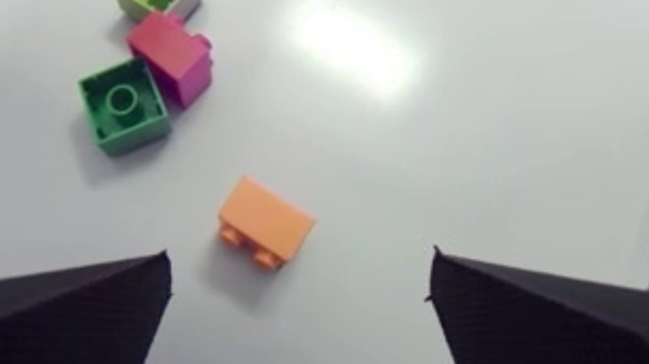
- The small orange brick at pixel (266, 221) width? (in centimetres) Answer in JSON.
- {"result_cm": 3.1}
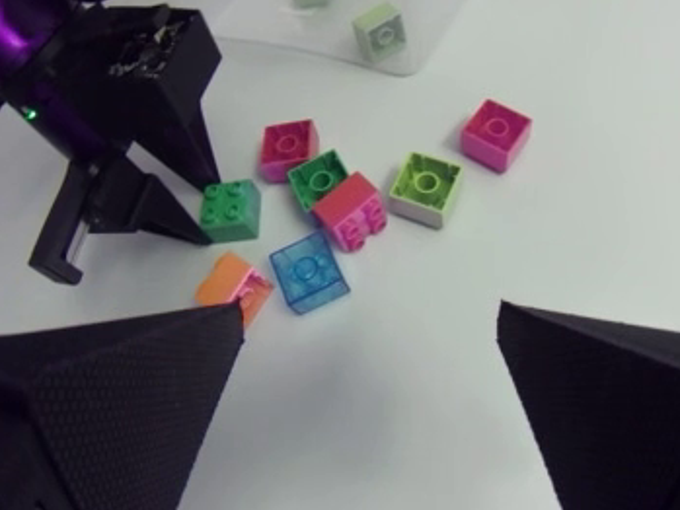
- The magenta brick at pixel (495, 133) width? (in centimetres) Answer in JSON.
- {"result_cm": 3.5}
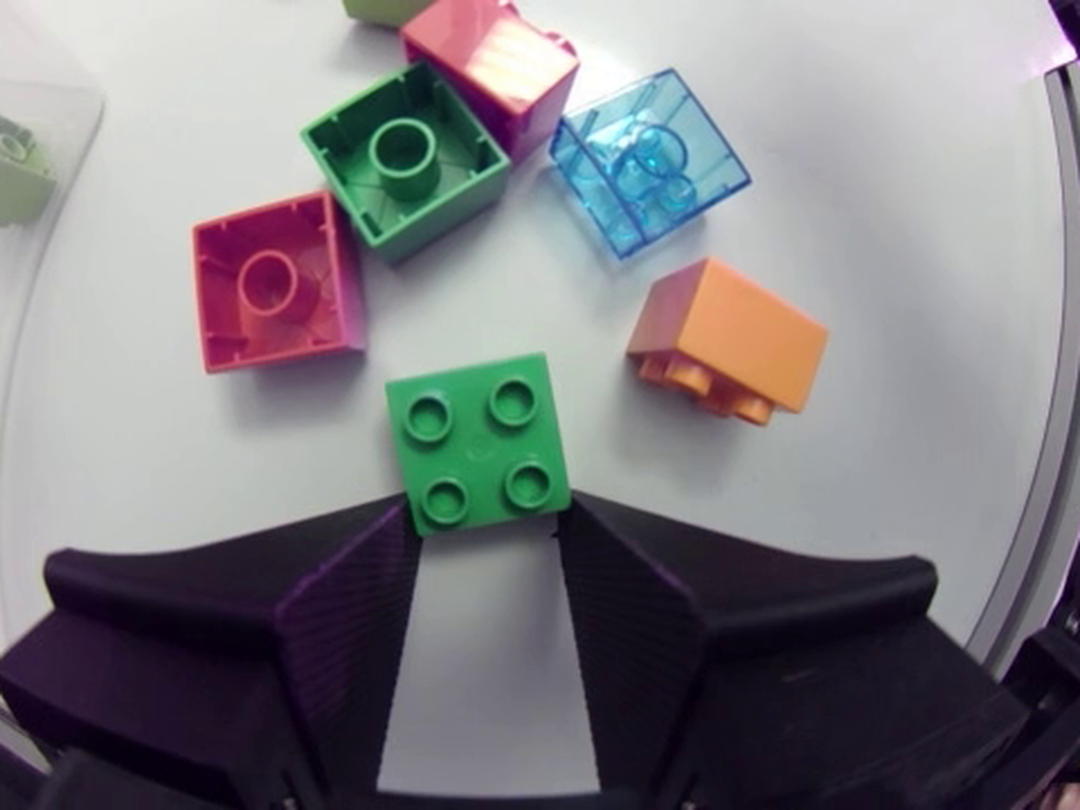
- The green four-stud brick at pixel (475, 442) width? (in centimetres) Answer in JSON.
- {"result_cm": 3.2}
